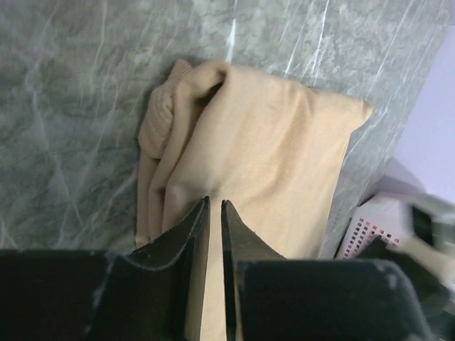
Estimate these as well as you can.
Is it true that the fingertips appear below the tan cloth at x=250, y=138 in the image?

yep

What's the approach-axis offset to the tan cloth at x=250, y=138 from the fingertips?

4.1 cm

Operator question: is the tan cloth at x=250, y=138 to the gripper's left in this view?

nope

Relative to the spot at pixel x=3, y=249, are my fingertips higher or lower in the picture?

higher

